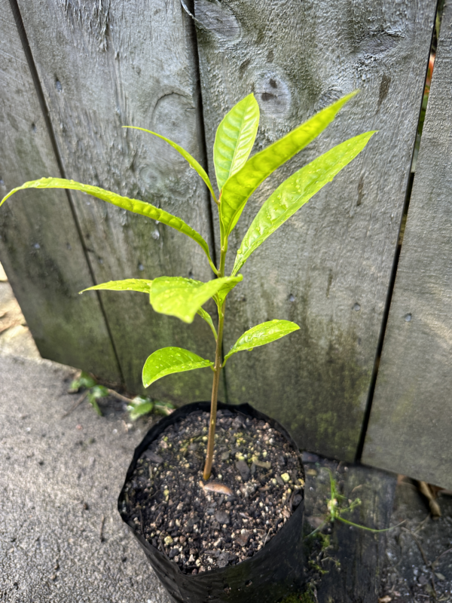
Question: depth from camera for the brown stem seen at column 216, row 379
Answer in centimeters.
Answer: roughly 40.2 centimeters

